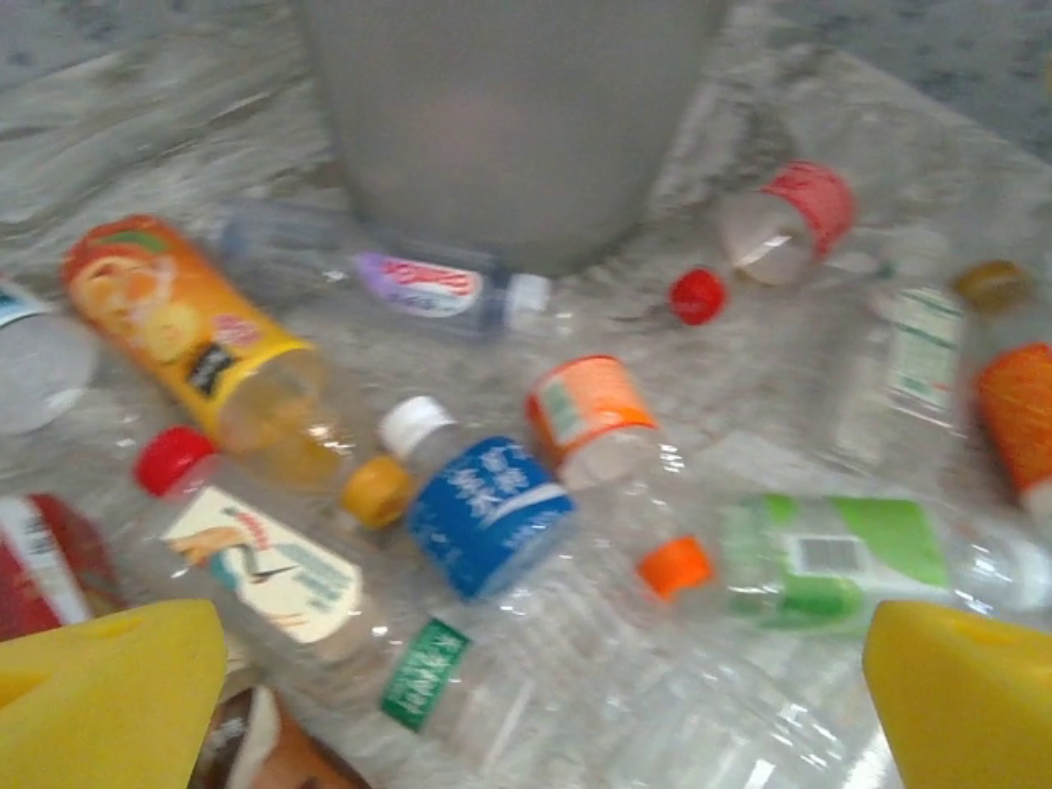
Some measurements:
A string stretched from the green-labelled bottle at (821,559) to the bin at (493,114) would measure 238 mm.
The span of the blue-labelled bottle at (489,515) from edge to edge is 60 mm.
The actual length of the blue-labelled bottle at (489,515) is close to 150 mm.
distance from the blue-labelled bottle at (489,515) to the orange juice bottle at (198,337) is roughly 156 mm
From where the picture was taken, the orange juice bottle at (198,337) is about 289 mm away.
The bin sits 288 mm from the camera.
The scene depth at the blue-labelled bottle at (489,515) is 254 mm.
